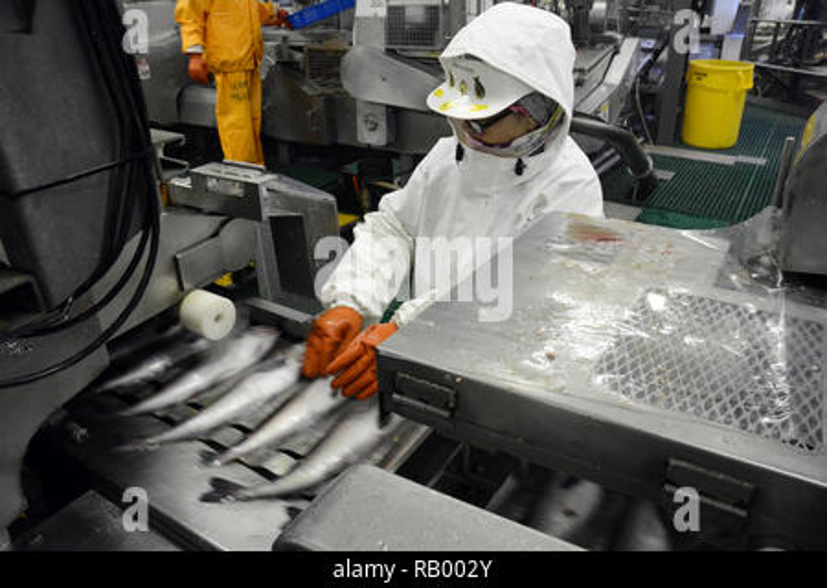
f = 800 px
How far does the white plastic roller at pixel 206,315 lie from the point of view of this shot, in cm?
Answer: ~192.2 cm
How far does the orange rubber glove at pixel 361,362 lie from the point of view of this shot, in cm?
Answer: ~195.1 cm
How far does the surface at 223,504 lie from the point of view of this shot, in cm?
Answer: ~164.6 cm
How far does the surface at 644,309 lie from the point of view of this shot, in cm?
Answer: ~146.2 cm
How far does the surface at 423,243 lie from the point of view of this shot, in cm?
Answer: ~266.7 cm
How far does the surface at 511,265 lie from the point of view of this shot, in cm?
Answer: ~158.3 cm
